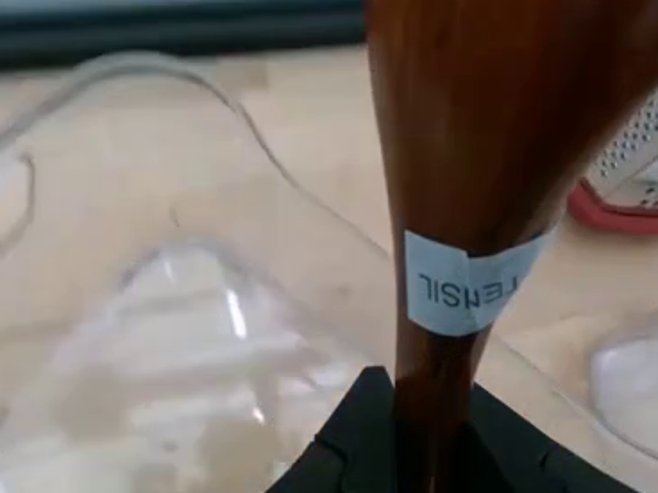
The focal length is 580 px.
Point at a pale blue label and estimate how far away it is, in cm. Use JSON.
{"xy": [460, 284], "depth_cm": 6.6}
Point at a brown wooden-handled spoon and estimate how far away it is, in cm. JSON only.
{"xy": [524, 49], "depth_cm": 5.1}
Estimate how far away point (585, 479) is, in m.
0.065
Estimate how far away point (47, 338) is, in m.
0.226
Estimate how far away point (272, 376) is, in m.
0.242
